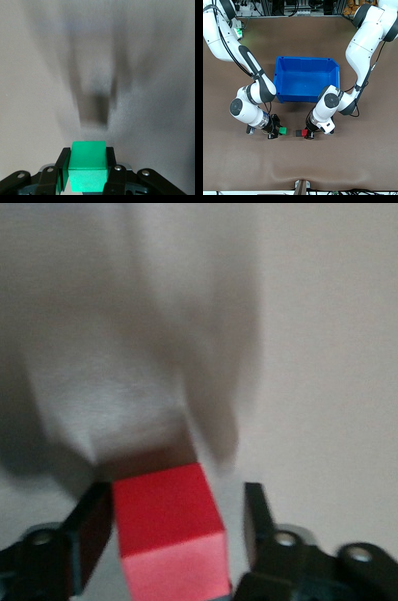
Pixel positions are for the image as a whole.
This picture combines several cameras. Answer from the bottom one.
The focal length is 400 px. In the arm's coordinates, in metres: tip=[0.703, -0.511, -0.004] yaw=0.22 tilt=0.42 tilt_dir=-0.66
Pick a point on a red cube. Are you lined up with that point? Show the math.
Red cube: pixel (169, 540)
Going straight down, the gripper lands at: (175, 519)
Error right in the picture ≈ -0.008 m
Error up in the picture ≈ 0.024 m (measured parallel to the ground, though from here the point appears below the landing spot)
Picture right, in the arm's axes = (cos(yaw), sin(yaw)) = (cos(0.22), sin(0.22)) = (0.976, 0.218)
Picture up, in the arm's axes = (-sin(yaw), cos(yaw)) = (-0.218, 0.976)
Move = error right × picture right + error up × picture up = -0.008 × (0.976, 0.218) + 0.024 × (-0.218, 0.976) = (-0.013, 0.022) m
Goal = tip + move = (0.703, -0.511) + (-0.013, 0.022) = (0.690, -0.489) m
Length of the move = √((-0.013)² + 0.022²) = 0.026 m
Lined up (within 0.02 m)? 0.026 ≥ 0.02, so no
